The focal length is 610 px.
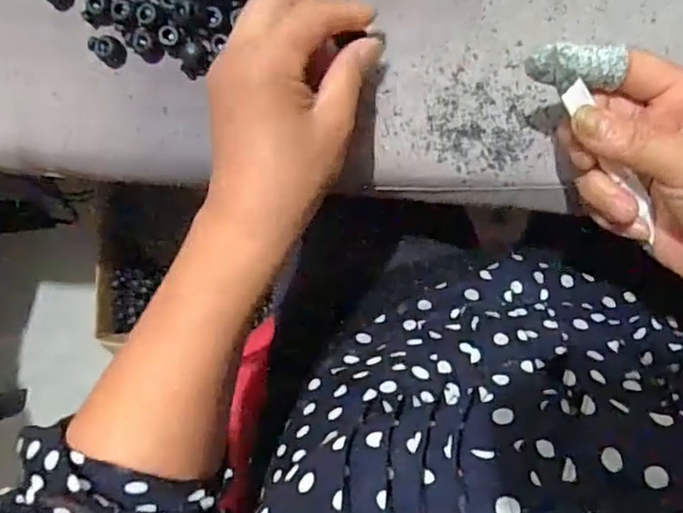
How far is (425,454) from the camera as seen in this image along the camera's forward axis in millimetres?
224

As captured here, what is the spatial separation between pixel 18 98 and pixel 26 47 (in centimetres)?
3.1

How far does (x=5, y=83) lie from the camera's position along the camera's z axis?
396mm

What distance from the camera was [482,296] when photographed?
0.380 metres

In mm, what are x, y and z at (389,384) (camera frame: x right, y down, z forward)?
(28, 69, 335)

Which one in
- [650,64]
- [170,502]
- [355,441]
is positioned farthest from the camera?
[170,502]

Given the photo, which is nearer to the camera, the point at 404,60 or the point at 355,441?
the point at 355,441

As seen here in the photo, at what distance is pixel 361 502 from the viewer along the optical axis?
218 millimetres

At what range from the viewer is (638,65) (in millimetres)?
265

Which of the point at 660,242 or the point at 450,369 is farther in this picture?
the point at 450,369

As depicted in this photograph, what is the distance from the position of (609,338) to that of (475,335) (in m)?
0.074

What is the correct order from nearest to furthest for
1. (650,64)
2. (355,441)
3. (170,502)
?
1. (355,441)
2. (650,64)
3. (170,502)

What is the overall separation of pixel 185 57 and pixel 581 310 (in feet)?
0.902

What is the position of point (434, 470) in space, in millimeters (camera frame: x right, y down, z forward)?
(34, 76, 218)

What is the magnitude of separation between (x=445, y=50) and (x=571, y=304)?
0.168 meters

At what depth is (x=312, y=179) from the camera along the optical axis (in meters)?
0.299

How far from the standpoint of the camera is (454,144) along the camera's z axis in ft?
1.117

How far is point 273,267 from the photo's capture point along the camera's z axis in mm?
305

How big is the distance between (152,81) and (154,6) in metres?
0.043

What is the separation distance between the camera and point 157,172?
1.258ft

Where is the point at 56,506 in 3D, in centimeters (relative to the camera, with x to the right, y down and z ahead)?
(-13.1, 11.6, 30.6)

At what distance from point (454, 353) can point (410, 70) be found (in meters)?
0.161
